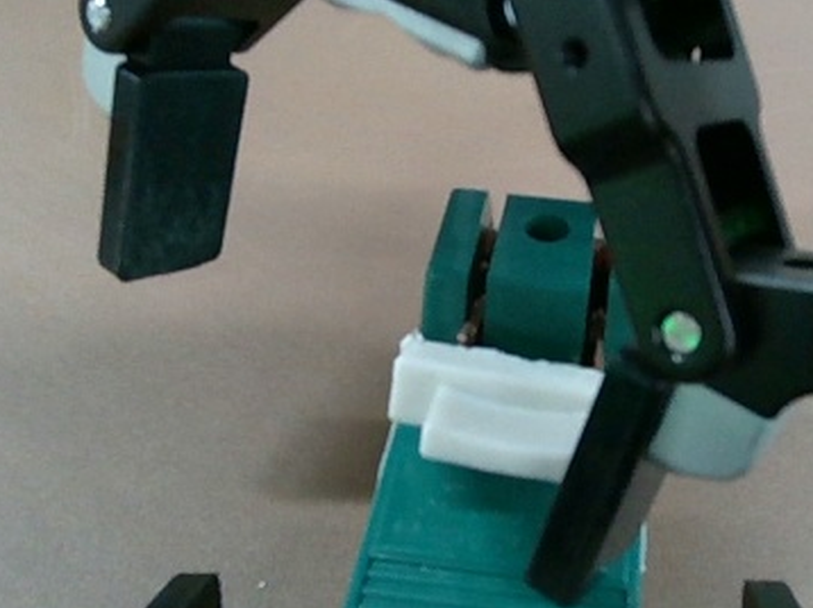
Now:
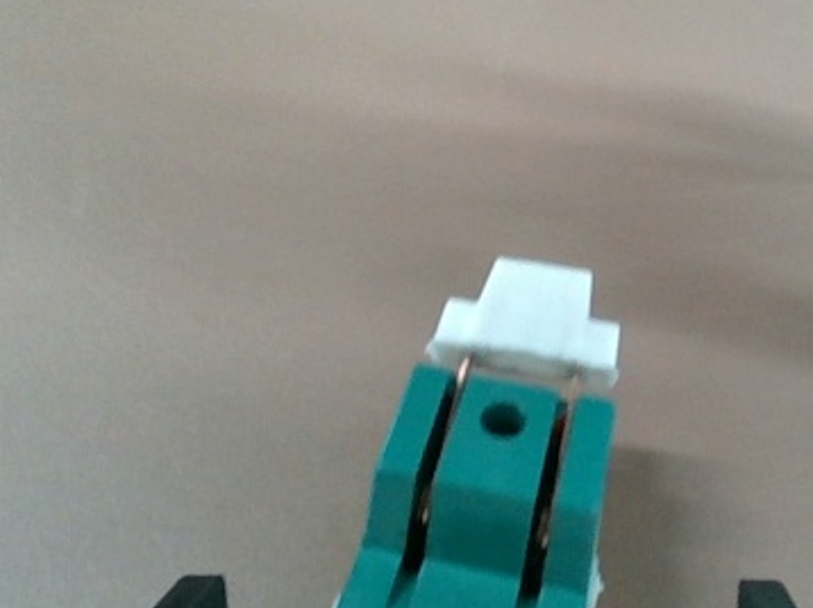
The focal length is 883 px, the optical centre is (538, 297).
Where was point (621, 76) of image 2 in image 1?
out of view
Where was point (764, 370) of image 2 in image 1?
hidden
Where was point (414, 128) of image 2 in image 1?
[409, 38]
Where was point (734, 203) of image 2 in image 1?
hidden
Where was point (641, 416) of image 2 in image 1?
hidden
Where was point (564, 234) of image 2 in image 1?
hidden
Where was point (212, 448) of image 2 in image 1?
[245, 320]
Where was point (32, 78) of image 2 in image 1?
[19, 15]
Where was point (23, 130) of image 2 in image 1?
[16, 60]
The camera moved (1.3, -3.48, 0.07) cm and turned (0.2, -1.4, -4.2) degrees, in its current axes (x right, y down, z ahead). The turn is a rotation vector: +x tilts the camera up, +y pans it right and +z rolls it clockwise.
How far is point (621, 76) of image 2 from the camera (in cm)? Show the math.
In image 1: out of view, so can't triangulate
Depth by eye ≈ 36.7 cm
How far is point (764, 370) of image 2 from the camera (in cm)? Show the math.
In image 1: hidden, so can't triangulate
Depth by eye ≈ 24.5 cm
